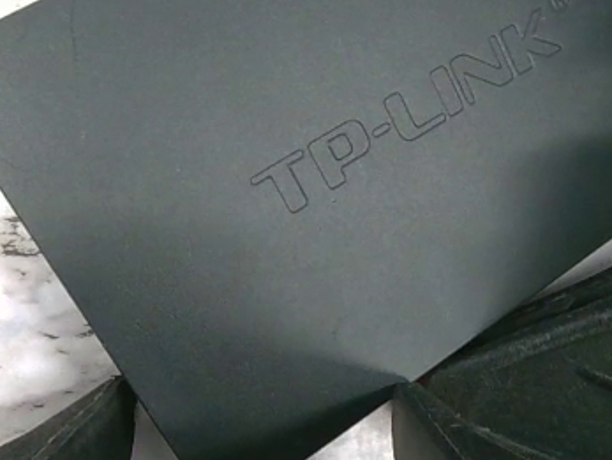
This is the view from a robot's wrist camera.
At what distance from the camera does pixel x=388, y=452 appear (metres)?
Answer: 0.170 m
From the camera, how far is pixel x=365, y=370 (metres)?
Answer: 0.140 m
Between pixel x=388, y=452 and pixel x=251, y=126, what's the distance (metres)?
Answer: 0.089 m
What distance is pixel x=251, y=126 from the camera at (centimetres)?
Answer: 13.3 cm
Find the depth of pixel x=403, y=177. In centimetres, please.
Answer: 14.4 cm
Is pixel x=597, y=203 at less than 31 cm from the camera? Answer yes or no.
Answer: yes
